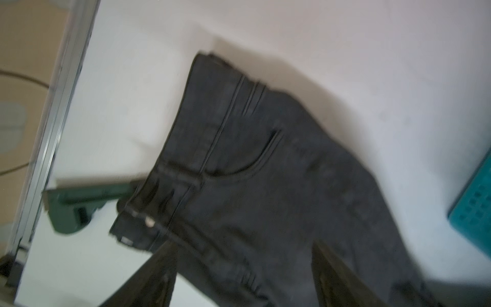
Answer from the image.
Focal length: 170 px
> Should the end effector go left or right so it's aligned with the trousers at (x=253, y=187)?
right
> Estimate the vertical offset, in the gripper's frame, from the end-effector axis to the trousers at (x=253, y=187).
down by 4.5 cm
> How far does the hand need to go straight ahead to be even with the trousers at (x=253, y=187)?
around 11.2 cm
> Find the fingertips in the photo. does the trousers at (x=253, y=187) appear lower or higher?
higher
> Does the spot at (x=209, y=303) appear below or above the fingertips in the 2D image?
below
